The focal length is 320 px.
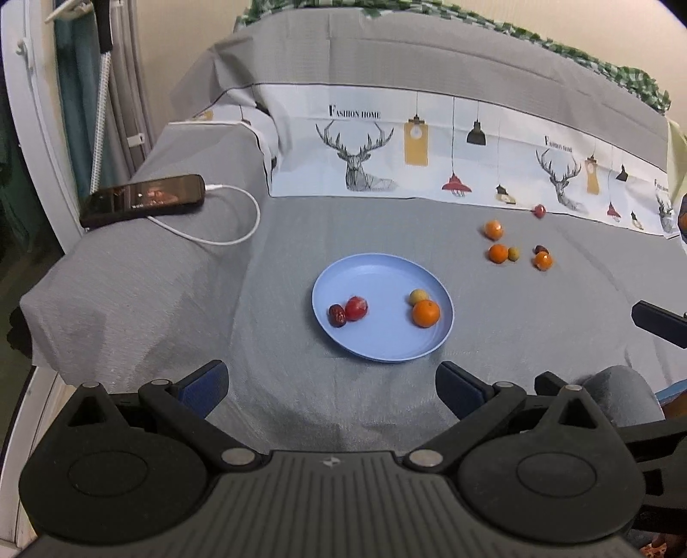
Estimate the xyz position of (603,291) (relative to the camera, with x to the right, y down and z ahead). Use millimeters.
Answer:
(564, 11, 492)

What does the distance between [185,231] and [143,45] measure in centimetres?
93.3

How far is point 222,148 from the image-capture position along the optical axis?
0.464 metres

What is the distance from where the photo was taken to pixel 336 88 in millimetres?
662

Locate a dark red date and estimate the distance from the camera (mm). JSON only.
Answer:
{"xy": [337, 316], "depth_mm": 418}

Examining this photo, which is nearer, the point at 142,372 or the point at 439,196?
the point at 142,372

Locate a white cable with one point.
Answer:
(224, 243)

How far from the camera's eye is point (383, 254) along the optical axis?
50.2 centimetres

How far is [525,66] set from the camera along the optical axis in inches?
23.68

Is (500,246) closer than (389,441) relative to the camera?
No

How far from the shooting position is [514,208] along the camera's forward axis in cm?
69.3

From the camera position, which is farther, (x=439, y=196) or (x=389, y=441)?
(x=439, y=196)

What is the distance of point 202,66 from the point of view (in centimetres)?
62.4

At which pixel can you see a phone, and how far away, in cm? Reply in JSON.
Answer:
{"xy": [144, 200], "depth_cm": 32.4}

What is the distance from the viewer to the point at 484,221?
0.642 meters

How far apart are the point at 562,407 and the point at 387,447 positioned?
0.289 metres

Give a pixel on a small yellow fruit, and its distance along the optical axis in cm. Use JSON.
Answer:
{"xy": [417, 296], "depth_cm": 44.6}

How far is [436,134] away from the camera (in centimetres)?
71.1

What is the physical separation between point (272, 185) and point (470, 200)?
18.28 inches

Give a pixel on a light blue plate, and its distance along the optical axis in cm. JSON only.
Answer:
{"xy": [378, 344], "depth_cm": 40.7}

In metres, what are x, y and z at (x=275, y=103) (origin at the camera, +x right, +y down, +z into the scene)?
(-0.137, -0.425, 0.647)

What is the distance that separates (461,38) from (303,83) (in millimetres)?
432
